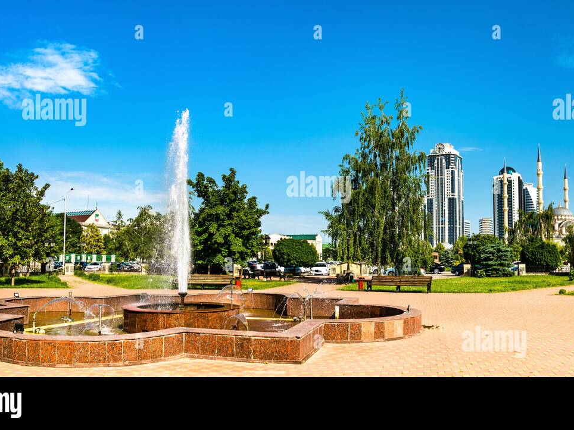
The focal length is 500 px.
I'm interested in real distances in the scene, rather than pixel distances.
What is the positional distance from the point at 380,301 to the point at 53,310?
1161 centimetres

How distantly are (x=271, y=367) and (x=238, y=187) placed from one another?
24.5 meters

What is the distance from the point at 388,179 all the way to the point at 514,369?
2419 cm

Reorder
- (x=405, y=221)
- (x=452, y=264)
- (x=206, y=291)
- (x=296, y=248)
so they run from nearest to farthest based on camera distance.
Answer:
(x=206, y=291) → (x=405, y=221) → (x=296, y=248) → (x=452, y=264)

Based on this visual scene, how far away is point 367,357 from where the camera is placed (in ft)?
28.2

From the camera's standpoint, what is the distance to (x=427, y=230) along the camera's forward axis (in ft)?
102

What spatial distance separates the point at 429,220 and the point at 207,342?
25.1 meters

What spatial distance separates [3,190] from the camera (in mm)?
28343

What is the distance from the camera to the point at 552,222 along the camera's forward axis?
63.4 metres

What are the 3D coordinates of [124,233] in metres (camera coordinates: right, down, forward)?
(-17.89, 2.04, 56.45)

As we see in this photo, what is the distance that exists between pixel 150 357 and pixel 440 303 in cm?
1342

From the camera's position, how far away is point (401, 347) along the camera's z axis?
31.2ft

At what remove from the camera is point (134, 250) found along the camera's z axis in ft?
175

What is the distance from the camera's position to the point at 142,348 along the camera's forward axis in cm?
811

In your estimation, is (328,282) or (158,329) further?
(328,282)

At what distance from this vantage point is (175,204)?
18547 mm

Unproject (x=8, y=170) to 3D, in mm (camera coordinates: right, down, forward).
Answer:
(-15703, -2529, 29267)

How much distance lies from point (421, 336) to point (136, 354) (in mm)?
6082

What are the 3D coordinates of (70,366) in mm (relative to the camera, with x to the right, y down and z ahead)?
(-3322, 2330, 7904)

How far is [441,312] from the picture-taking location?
15615 mm

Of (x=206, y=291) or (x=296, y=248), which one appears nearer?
(x=206, y=291)

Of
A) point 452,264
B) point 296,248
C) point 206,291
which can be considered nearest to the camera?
point 206,291
